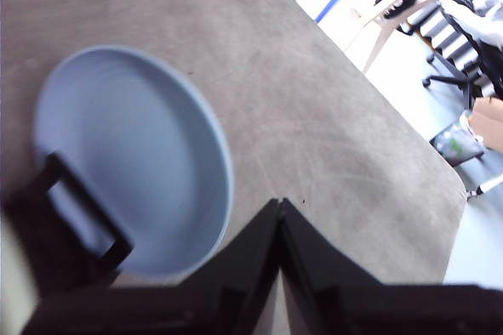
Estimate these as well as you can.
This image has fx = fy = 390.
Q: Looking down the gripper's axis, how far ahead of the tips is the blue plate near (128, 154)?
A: around 0.211 m
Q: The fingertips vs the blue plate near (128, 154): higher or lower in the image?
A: lower
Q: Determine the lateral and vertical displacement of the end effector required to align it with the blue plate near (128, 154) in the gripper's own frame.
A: left: 0.135 m, down: 0.067 m
